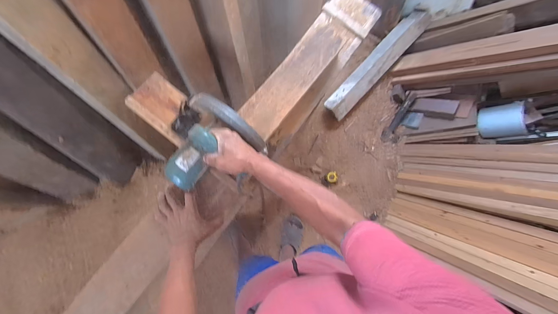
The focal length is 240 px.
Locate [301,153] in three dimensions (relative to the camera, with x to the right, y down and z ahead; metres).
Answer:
(0.129, -0.020, 1.397)

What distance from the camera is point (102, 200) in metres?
1.011

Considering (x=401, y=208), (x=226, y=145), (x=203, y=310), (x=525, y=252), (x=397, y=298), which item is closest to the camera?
(x=397, y=298)

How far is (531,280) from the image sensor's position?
33.13 inches

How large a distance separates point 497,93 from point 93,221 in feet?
6.753

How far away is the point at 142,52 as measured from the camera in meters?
0.719

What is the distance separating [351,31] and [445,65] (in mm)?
651

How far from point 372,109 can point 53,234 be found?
1.658m

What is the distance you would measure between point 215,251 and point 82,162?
0.722m

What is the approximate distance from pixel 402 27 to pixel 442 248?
1152mm

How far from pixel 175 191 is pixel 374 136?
1.215 m

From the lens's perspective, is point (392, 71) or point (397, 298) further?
point (392, 71)

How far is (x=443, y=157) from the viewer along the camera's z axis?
1356 mm

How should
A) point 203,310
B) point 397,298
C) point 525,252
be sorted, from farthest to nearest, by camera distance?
point 203,310 > point 525,252 > point 397,298

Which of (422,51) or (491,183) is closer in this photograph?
(491,183)

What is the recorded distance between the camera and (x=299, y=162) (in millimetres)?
1393

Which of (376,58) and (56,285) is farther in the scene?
(376,58)

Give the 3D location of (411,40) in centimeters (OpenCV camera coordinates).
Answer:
(75.8, -67.0, 137.2)

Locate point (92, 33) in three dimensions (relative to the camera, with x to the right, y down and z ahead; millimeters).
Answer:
(-487, -323, 624)

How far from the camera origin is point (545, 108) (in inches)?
47.62

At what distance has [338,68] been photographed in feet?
2.802

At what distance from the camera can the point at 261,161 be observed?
1.547 feet

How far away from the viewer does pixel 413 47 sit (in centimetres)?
138.0
